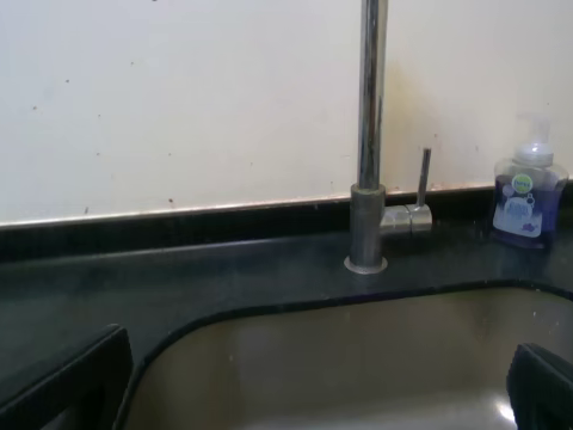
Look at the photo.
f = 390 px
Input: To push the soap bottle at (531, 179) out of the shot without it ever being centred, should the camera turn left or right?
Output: Left
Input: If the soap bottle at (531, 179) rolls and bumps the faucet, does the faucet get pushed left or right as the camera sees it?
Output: Left
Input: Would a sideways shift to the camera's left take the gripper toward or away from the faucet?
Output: Away from
